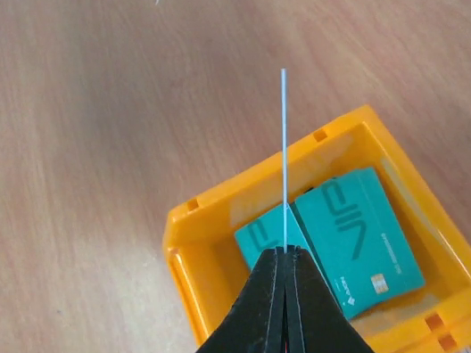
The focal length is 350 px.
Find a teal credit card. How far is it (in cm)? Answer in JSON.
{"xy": [350, 225], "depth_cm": 24.6}
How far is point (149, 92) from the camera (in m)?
0.348
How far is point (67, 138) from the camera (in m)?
0.357
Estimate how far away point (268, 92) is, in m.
0.315
